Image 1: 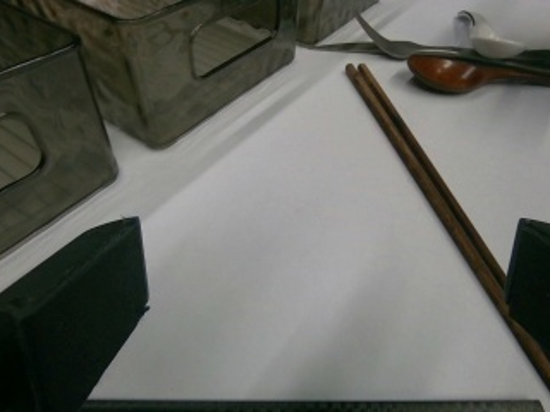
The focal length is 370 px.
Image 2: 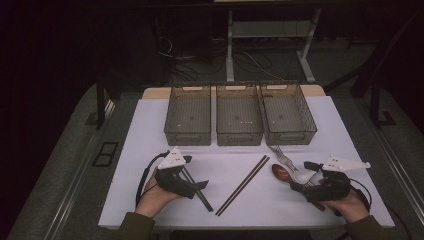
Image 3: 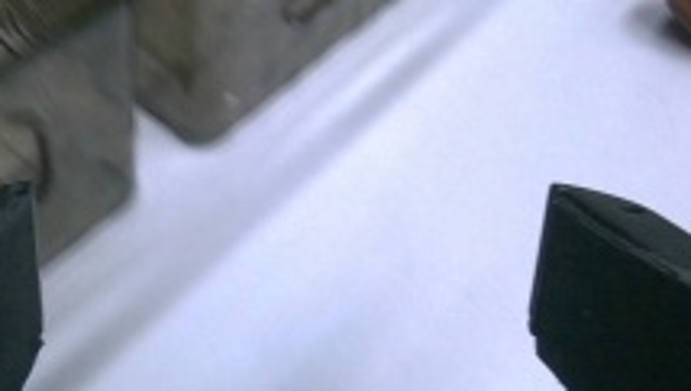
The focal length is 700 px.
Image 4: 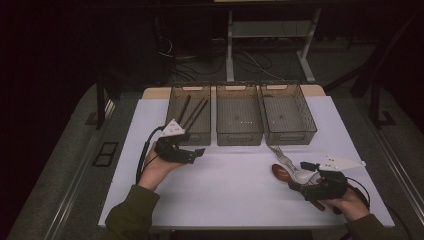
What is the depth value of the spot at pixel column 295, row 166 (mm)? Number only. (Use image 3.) 224
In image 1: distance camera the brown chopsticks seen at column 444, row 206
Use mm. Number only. 205
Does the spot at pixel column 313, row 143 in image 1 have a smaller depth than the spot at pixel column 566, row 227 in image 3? No.
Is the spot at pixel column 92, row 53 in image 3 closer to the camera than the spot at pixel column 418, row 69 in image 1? Yes.
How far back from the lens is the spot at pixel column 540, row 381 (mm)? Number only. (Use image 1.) 150
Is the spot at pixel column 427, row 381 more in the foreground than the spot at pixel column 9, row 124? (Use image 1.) Yes.
